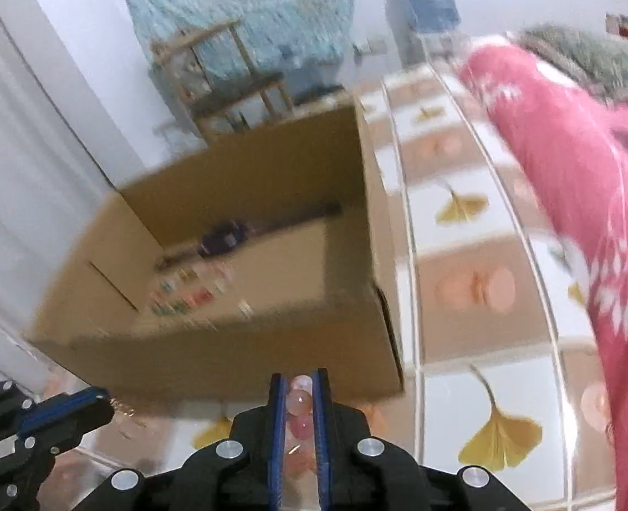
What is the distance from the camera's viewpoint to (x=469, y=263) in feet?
0.820

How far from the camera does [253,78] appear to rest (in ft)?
4.344

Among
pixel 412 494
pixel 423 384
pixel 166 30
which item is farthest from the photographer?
pixel 166 30

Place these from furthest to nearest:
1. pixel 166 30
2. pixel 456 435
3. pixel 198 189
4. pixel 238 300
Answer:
pixel 166 30, pixel 198 189, pixel 238 300, pixel 456 435

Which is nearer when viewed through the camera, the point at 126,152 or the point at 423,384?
the point at 423,384

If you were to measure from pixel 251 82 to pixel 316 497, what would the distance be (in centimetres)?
143.9

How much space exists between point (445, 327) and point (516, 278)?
6.7 centimetres

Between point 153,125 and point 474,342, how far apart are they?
1928 millimetres

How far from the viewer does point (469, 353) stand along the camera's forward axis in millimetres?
204

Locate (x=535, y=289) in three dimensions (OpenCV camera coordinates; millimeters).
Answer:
(160, 19, 208)

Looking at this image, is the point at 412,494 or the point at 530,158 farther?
the point at 530,158

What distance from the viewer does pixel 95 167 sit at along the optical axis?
1505 mm

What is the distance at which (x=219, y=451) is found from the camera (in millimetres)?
73

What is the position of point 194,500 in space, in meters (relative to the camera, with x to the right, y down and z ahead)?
(-0.025, 0.051, 0.055)

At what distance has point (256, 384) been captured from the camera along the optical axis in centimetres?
21.2

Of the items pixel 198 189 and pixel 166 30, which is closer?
pixel 198 189

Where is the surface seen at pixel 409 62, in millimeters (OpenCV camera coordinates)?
(524, -1067, 1612)

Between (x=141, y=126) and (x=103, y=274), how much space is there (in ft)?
5.180

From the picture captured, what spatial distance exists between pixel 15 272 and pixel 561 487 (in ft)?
5.298

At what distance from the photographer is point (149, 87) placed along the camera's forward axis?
1.632 meters

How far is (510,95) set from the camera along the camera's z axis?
15.40 inches

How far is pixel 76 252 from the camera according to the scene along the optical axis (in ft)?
0.963

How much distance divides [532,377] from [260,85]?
1327 mm
